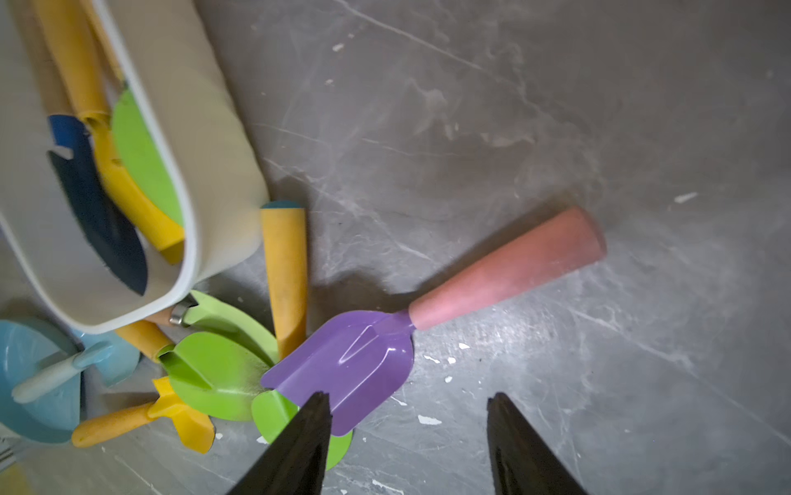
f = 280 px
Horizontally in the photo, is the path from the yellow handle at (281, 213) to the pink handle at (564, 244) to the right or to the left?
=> Right
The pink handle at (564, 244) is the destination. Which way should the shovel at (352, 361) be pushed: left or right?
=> Right
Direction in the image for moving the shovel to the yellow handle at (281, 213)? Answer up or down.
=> Up
